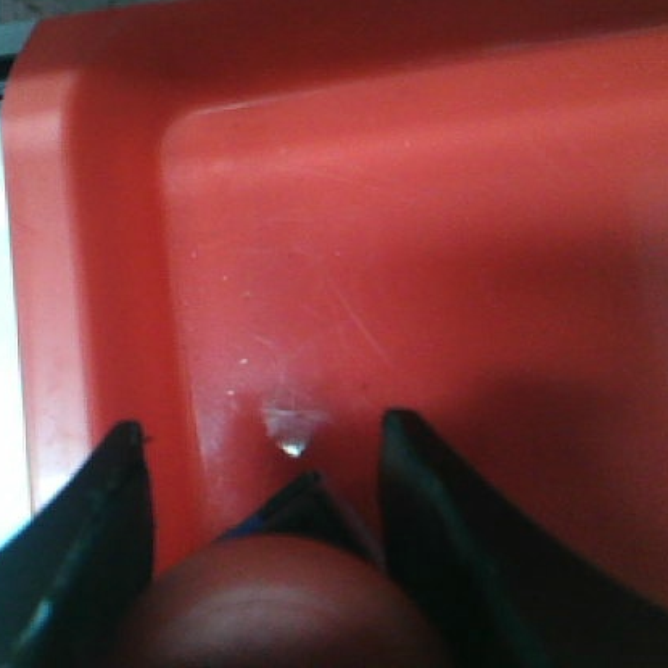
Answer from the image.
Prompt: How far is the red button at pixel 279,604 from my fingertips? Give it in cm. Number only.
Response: 3.1

